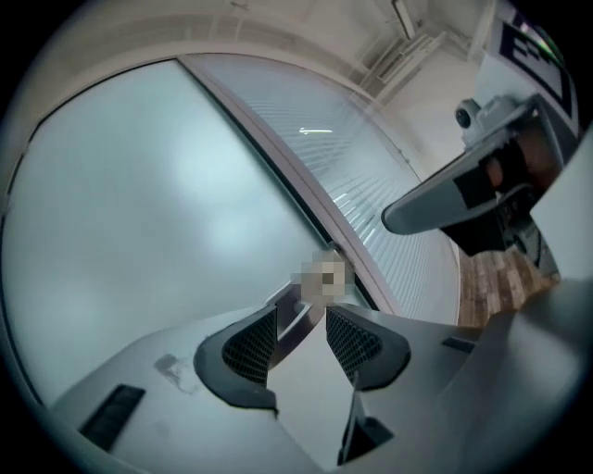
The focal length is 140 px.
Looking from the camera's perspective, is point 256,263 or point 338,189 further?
point 338,189

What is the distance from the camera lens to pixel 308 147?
1.082 feet

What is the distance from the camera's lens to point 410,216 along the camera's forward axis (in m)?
0.079

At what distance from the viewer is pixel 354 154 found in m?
0.448

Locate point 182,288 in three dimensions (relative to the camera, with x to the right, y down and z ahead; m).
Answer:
(-0.153, 0.070, 0.147)

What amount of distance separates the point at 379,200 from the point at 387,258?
0.643 feet

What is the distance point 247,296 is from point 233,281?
0.030m

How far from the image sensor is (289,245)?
23.5 cm

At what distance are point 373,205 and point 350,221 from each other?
13.9 centimetres

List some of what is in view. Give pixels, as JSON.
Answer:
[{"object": "handle", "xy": [296, 319]}]

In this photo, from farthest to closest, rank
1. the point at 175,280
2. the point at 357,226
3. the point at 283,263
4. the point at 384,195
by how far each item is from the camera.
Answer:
the point at 384,195, the point at 357,226, the point at 283,263, the point at 175,280

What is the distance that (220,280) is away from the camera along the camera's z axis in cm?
17.3

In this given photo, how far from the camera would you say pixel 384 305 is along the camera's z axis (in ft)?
0.856

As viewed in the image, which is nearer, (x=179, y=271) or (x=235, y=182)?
(x=179, y=271)

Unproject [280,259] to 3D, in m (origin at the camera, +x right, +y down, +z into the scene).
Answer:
(-0.030, 0.039, 0.221)

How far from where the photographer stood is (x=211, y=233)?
185 mm

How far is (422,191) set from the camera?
67mm

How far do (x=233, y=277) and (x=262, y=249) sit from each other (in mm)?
61
